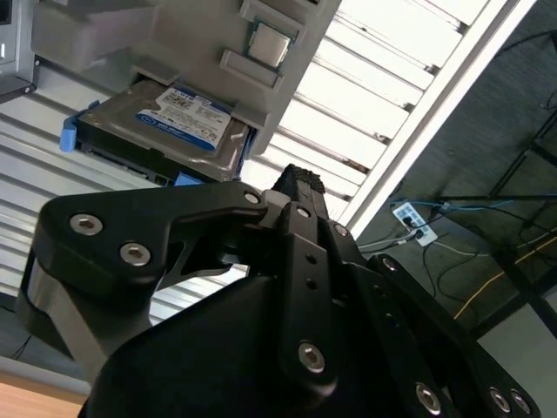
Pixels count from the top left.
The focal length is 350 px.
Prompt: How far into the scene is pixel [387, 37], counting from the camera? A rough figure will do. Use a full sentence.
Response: Judging by eye, pixel [387, 37] is 13in from the camera.

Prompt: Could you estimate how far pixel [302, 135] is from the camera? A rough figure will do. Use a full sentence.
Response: Judging by eye, pixel [302, 135] is 15in from the camera.

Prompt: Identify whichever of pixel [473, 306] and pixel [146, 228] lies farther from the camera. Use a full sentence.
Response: Of pixel [473, 306] and pixel [146, 228], the camera is farther from pixel [473, 306].

